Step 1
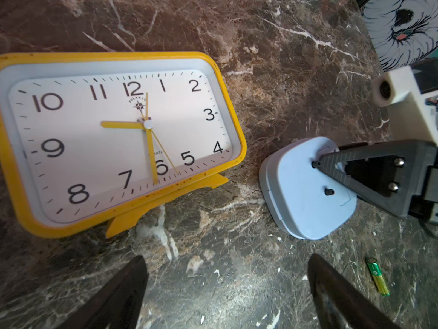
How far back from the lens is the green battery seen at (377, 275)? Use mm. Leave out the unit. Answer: 264
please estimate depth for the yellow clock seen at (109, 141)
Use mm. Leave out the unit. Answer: 126
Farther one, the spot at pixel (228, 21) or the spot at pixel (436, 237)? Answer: spot at pixel (436, 237)
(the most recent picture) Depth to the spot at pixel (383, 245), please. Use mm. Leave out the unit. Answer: 303
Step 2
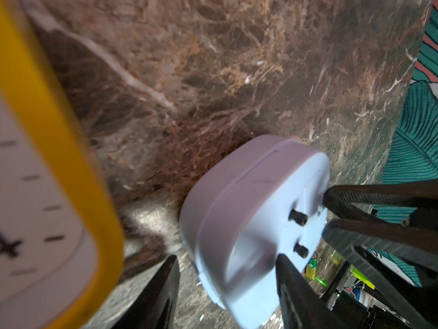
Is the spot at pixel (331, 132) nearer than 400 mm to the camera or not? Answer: Yes
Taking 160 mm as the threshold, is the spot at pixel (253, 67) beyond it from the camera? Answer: No
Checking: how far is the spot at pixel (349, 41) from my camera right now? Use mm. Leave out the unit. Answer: 161
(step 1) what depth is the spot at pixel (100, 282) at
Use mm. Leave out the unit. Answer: 133
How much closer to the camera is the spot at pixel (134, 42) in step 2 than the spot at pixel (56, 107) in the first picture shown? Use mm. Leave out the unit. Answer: 51
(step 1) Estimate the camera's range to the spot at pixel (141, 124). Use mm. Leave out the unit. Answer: 135
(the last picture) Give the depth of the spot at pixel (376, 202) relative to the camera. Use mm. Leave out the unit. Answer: 106
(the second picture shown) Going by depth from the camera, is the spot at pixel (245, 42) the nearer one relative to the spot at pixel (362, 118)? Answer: Yes
